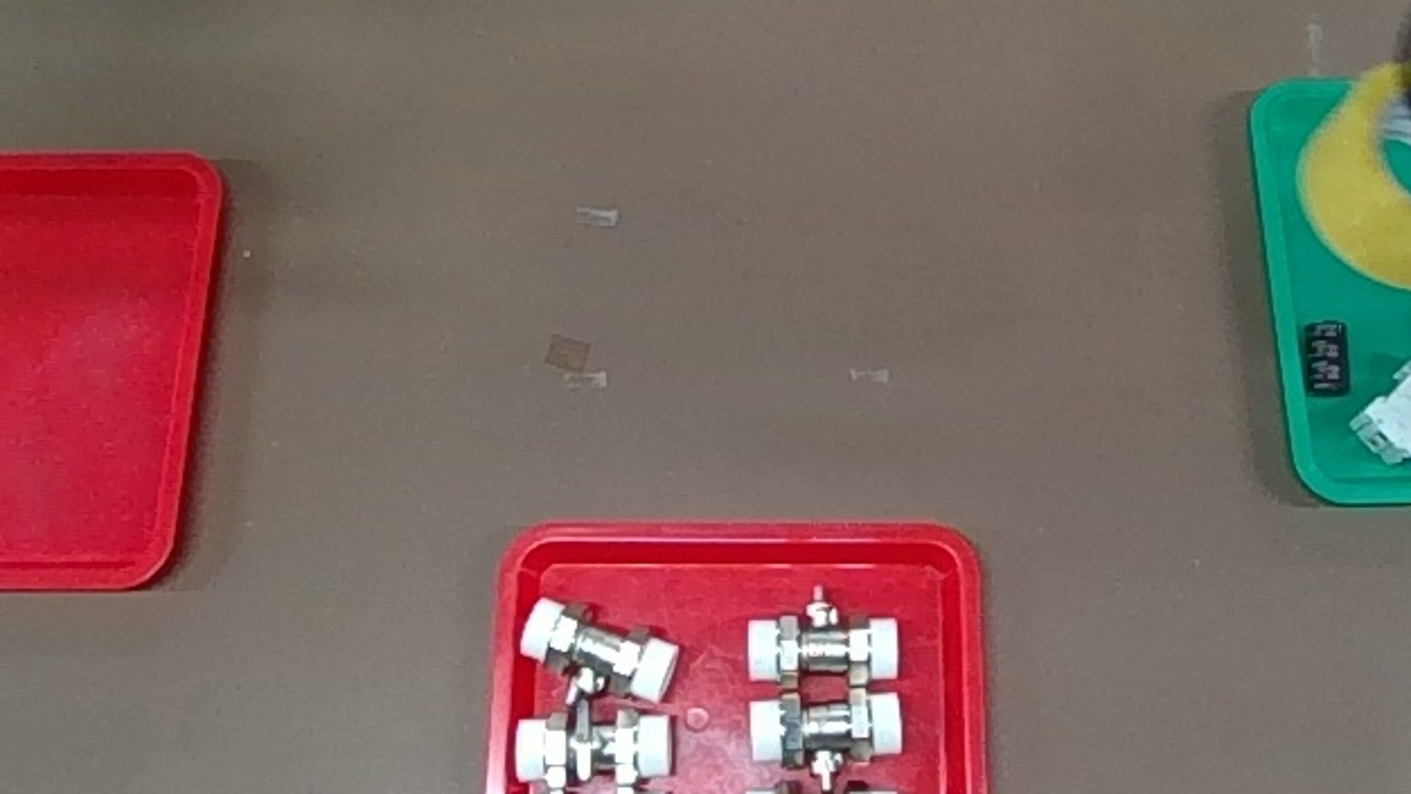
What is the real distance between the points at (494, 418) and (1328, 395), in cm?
61.6
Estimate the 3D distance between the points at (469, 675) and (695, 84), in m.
0.489
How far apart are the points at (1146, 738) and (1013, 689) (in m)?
0.097
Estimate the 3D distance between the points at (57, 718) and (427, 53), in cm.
56.5
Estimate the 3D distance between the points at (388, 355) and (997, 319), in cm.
46.3
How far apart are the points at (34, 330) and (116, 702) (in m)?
0.292
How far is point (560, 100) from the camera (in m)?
1.185
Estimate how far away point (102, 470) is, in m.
1.082
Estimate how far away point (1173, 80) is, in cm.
118.6
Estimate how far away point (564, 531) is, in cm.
104.2
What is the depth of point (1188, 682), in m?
1.032
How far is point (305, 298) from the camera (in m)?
1.124
